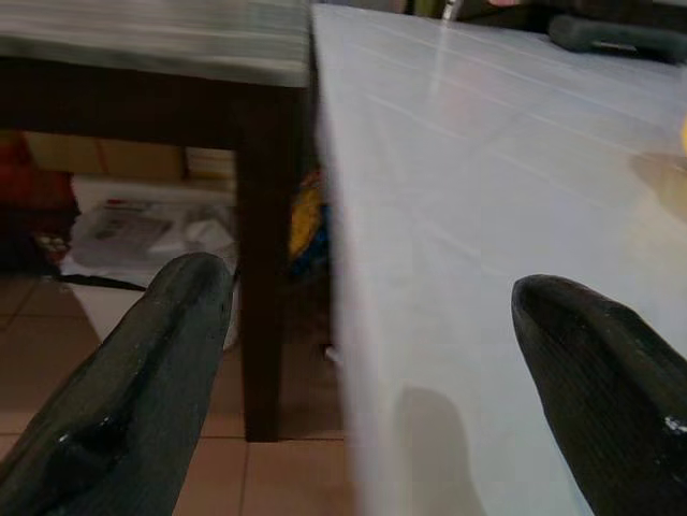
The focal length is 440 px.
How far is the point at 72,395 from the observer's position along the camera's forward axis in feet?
0.196

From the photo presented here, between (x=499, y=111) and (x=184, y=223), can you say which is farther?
(x=184, y=223)

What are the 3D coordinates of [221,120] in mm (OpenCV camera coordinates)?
(-107, -117, 376)

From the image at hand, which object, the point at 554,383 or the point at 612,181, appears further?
the point at 612,181

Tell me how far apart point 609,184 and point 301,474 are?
2.419 feet

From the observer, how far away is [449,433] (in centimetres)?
11.4

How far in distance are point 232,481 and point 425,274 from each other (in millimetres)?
760

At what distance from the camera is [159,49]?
1.094 ft

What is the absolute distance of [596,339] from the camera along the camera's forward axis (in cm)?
7.3

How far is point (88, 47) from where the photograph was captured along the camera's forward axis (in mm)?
324

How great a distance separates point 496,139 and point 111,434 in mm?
276

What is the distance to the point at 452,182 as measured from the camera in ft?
0.739

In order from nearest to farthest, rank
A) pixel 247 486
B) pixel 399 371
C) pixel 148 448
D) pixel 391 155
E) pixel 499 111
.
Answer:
pixel 148 448 < pixel 399 371 < pixel 391 155 < pixel 499 111 < pixel 247 486

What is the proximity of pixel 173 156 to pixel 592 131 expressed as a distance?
2.632ft

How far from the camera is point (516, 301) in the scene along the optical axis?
0.102m

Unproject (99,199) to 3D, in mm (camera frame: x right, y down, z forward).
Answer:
(-514, -120, 911)

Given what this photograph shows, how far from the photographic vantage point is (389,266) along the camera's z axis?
0.548 ft

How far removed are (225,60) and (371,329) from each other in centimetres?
28.1

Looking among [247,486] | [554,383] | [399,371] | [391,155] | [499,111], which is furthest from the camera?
[247,486]

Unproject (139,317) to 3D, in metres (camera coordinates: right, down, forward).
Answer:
(-0.034, 0.010, 0.072)

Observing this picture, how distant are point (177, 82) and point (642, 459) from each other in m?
0.374

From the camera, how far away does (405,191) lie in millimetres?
212

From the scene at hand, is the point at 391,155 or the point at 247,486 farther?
the point at 247,486
